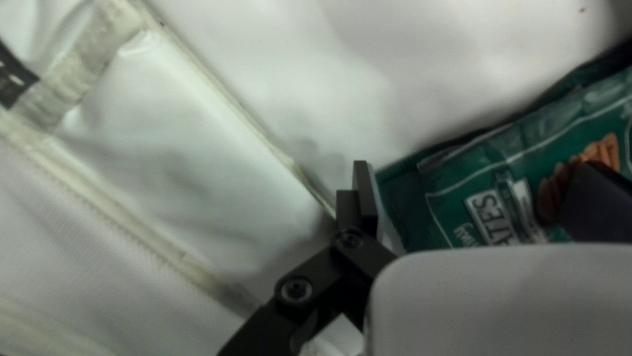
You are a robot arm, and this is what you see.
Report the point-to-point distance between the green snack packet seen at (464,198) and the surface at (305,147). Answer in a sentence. The green snack packet seen at (464,198) and the surface at (305,147) are 2.7 inches apart.
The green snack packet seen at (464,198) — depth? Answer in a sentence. From the lens, the green snack packet seen at (464,198) is about 5.7 inches away.
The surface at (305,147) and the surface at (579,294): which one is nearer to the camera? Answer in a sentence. In the depth comparison of the surface at (305,147) and the surface at (579,294), the closer one is the surface at (579,294).
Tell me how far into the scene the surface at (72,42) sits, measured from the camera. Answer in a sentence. From where the picture was taken, the surface at (72,42) is about 4.7 inches away.
